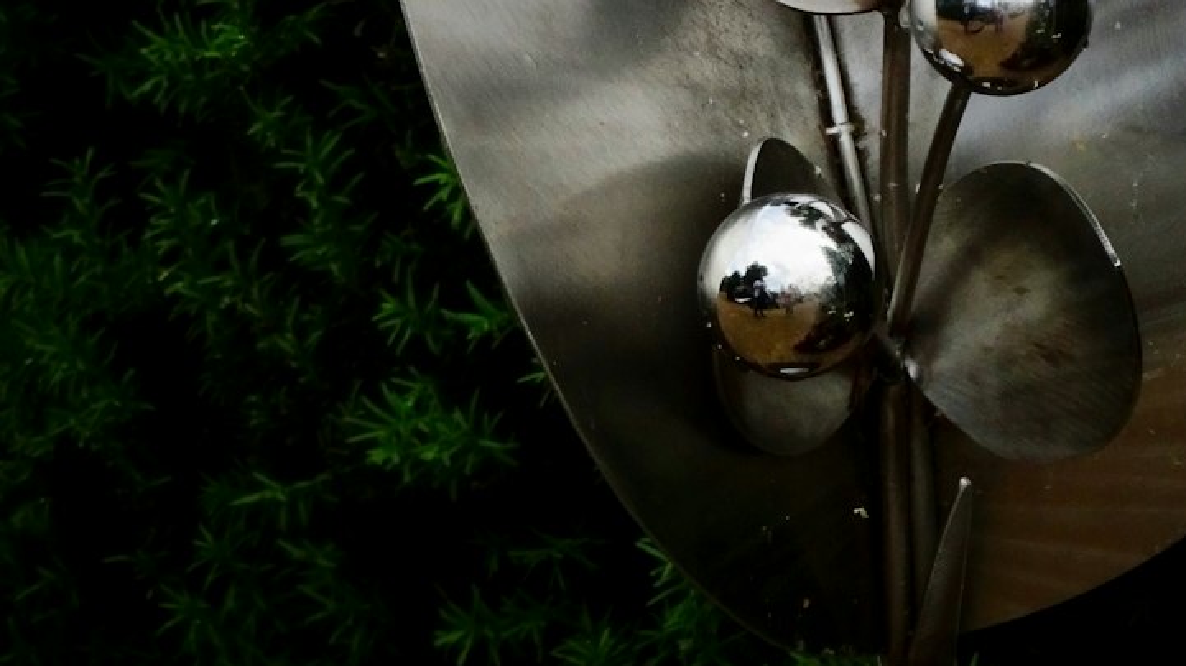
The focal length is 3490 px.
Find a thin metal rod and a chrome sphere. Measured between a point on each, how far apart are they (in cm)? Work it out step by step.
Thin metal rod: at (925, 209), depth: about 129.8 cm
Chrome sphere: at (788, 285), depth: about 121.8 cm
Gap across the image: about 5.4 cm
Depth gap = 129.8 - 121.8 = 8.0 cm
Distance = sqrt(gap across the image^2 + depth gap^2) = sqrt(5.4^2 + 8.0^2) = 9.7 cm
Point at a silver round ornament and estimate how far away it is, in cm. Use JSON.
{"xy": [999, 2], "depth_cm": 119.4}
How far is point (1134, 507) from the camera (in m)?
1.39
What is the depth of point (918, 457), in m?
1.34
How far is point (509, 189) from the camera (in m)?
1.25
